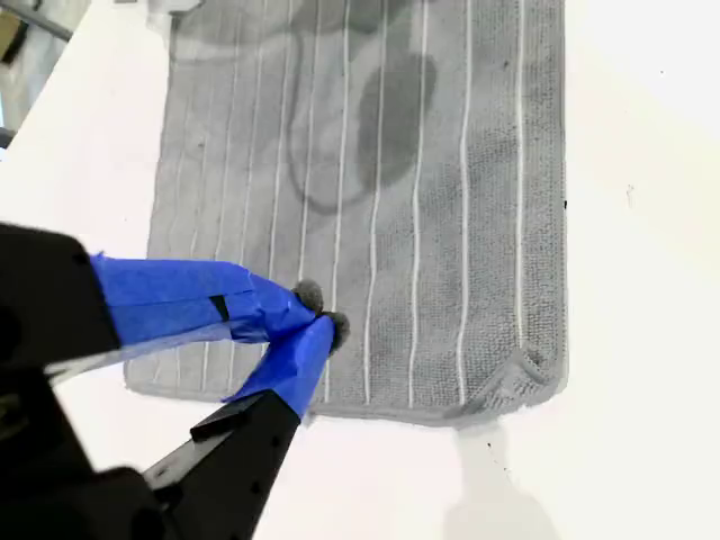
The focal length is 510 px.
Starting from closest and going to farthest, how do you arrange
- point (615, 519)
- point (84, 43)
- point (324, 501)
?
1. point (615, 519)
2. point (324, 501)
3. point (84, 43)

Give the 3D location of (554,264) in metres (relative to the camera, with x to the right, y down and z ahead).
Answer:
(0.074, -0.002, 0.198)

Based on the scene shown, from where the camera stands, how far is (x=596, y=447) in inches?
7.08

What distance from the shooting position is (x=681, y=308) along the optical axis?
0.171m

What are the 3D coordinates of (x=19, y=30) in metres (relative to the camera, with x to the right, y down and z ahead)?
(-1.577, -1.092, 2.313)

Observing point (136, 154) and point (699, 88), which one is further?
point (136, 154)

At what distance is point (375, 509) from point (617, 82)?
20.3 cm

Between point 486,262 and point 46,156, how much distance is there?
0.511m

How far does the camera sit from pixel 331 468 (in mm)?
246

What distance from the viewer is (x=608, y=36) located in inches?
7.92

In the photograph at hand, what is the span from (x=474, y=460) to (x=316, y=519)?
0.090 metres

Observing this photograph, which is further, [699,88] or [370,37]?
[370,37]

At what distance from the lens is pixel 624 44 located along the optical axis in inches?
7.74

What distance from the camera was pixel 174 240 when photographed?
0.367 m

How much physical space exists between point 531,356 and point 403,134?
0.126 metres

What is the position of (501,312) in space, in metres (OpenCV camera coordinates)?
(0.055, 0.017, 0.204)

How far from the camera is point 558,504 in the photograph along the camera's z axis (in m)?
0.184

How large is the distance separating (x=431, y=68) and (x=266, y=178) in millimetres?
124

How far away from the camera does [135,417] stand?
0.350 metres

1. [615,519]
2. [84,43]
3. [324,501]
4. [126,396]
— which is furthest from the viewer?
[84,43]

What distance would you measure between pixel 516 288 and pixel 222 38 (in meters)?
0.296

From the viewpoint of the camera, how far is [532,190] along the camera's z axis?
0.208 m
